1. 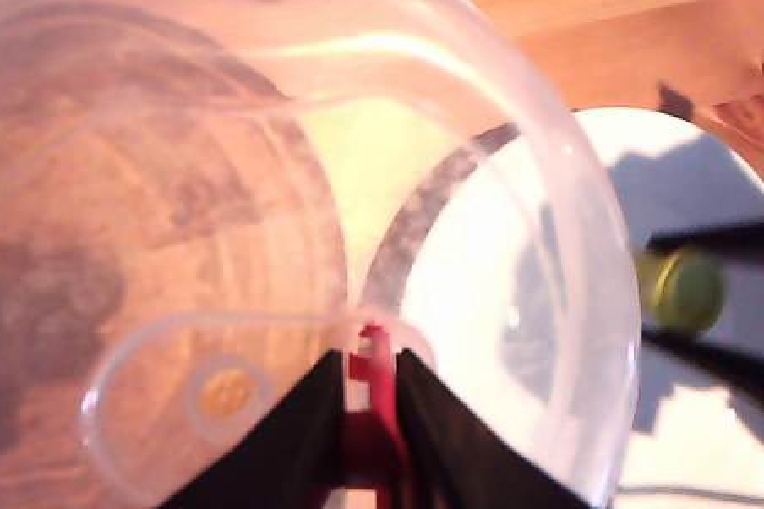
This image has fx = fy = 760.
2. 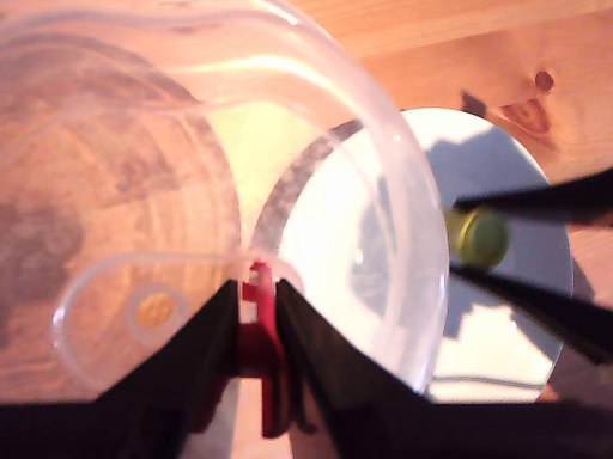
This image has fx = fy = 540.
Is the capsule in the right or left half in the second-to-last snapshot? Right.
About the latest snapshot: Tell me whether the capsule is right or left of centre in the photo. Right.
